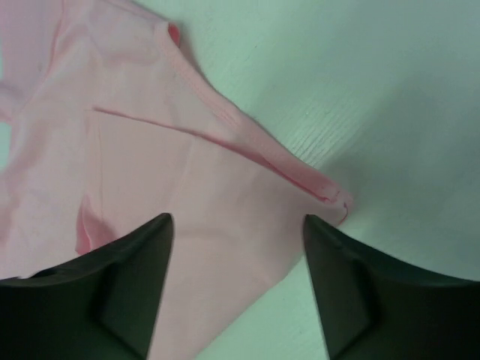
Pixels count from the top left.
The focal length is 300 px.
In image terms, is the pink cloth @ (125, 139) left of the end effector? Yes
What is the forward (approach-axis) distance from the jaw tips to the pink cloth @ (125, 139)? The pink cloth @ (125, 139): 11.7 cm.
